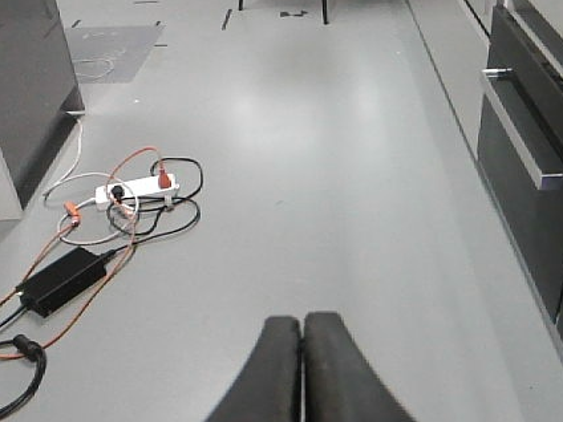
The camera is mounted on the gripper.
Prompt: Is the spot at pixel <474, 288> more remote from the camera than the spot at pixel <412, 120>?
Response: no

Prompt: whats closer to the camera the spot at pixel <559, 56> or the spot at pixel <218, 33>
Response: spot at pixel <559, 56>

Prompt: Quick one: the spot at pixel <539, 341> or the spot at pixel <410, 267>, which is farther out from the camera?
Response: spot at pixel <410, 267>

